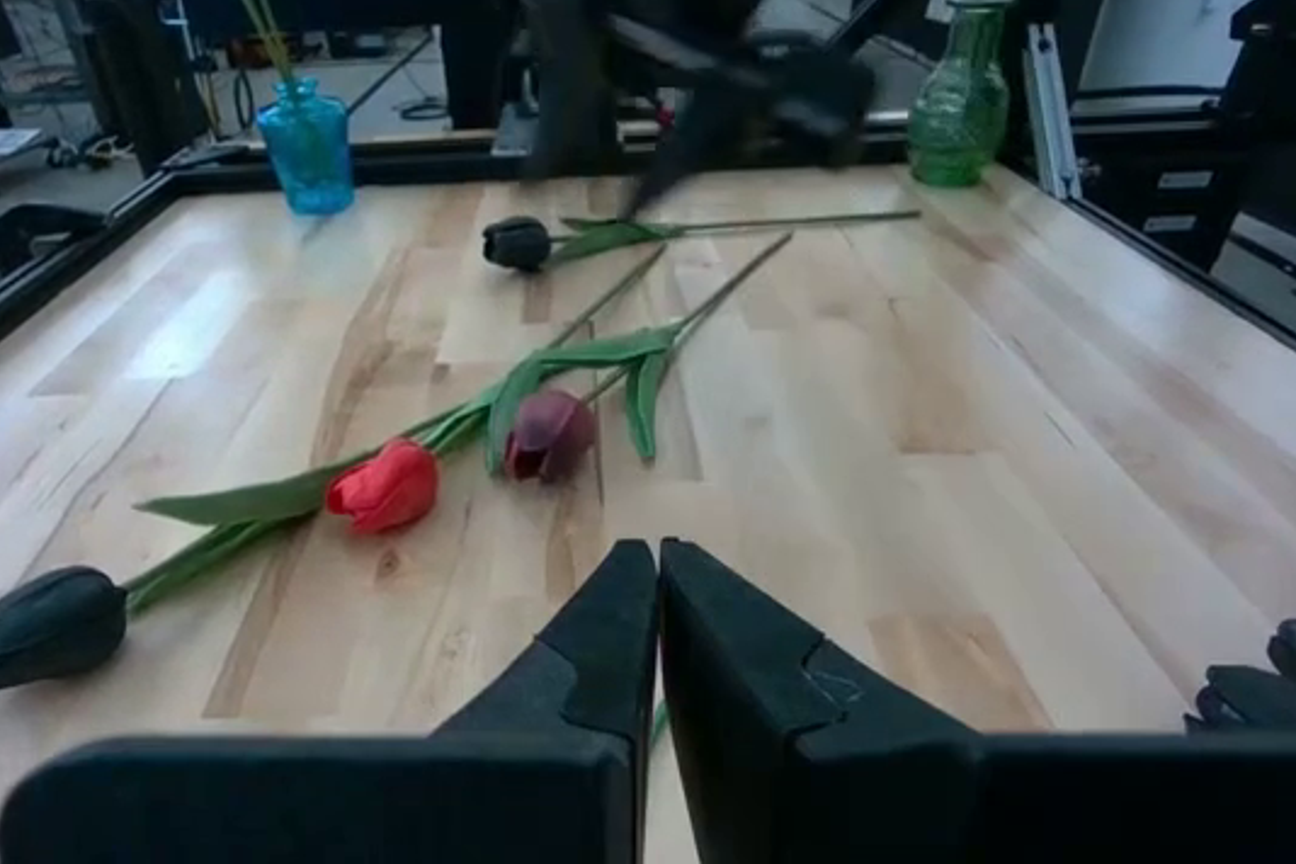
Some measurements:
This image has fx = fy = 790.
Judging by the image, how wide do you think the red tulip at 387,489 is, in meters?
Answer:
Approximately 0.040 meters
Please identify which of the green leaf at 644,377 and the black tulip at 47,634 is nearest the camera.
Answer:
The black tulip
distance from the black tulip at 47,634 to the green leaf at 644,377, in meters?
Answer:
Approximately 0.273 meters
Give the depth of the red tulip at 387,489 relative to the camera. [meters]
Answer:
Approximately 0.309 meters
